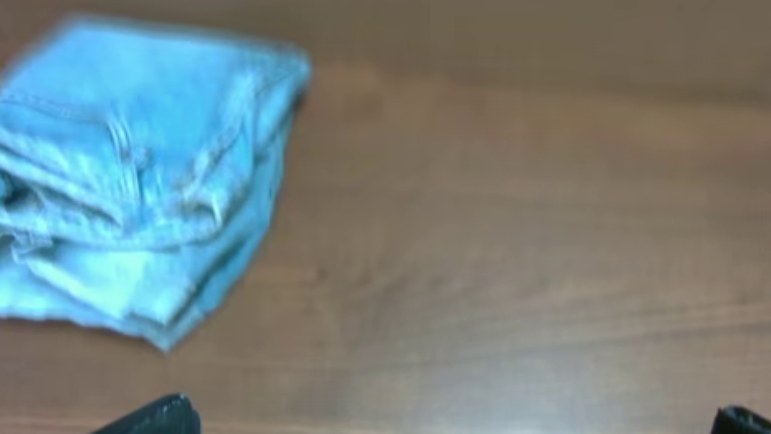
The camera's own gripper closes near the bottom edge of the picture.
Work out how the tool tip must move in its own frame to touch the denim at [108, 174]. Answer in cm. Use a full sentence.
The fingertips will meet the denim at [108, 174] after a gripper-frame move of 27.0 cm left, 6.8 cm down and 31.8 cm forward.

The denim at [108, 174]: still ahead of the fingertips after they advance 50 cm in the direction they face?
No

